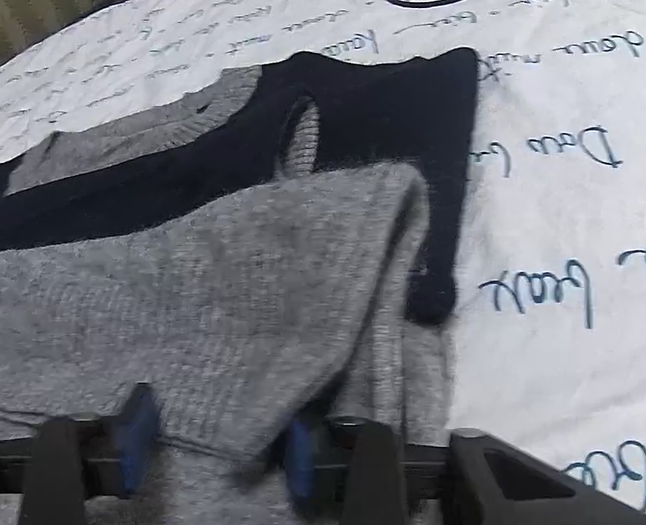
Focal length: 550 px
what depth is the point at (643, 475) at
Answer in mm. 113 mm
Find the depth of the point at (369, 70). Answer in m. 0.281 m
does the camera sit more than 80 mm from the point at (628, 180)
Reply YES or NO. YES
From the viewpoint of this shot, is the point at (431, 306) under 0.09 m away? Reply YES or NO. NO
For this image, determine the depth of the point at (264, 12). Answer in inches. 16.5 in
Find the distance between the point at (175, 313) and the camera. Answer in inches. 6.3 in
